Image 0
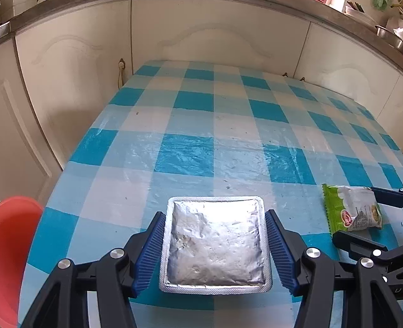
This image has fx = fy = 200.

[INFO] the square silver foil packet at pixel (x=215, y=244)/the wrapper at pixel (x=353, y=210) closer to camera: The square silver foil packet
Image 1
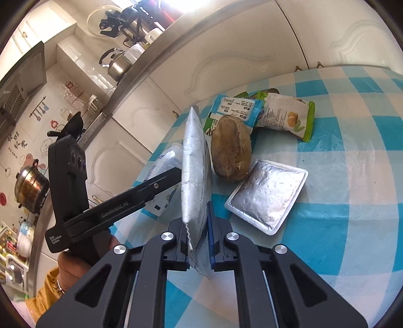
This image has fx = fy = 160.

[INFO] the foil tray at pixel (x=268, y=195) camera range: 12.4 centimetres
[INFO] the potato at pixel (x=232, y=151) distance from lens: 15.6 centimetres
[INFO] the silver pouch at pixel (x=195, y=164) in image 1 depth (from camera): 10.0 centimetres
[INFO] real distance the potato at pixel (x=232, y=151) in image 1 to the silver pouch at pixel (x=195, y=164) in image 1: 6.7 centimetres
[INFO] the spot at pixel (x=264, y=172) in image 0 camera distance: 18.8 centimetres
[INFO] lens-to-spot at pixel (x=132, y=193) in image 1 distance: 12.2 centimetres
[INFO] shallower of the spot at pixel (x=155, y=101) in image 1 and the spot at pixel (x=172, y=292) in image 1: The spot at pixel (x=172, y=292) in image 1
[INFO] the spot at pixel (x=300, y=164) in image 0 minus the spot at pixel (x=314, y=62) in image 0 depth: -18.0 centimetres
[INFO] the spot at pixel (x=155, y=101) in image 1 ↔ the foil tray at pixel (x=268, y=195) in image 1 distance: 49.7 centimetres
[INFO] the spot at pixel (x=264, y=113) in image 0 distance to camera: 26.9 centimetres
